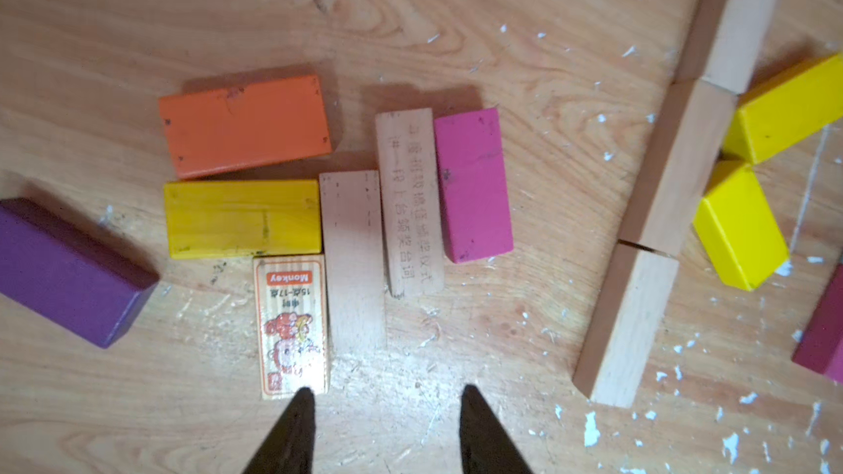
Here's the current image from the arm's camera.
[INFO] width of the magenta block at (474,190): 29 millimeters.
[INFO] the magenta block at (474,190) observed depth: 144 millimeters.
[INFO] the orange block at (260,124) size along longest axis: 60 millimeters.
